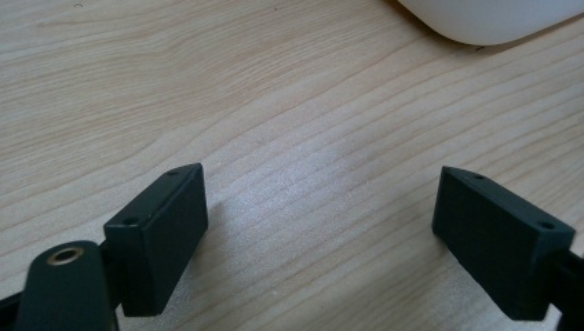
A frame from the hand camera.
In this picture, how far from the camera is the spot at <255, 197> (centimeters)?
approx. 11 cm
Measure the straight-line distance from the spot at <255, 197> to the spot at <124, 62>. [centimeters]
approx. 9 cm
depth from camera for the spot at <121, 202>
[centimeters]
approx. 11 cm
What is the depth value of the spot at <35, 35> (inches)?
approx. 6 in
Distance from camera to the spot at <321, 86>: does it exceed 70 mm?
yes
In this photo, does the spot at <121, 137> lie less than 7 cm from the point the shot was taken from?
no
